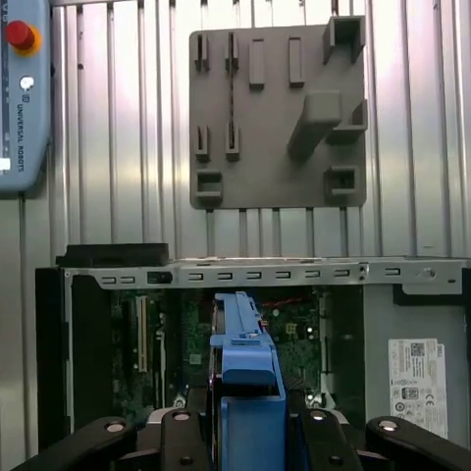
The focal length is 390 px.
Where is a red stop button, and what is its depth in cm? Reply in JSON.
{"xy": [20, 34], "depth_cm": 42.9}
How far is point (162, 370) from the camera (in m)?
0.391
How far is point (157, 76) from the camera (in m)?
0.480
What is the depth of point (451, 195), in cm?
44.9
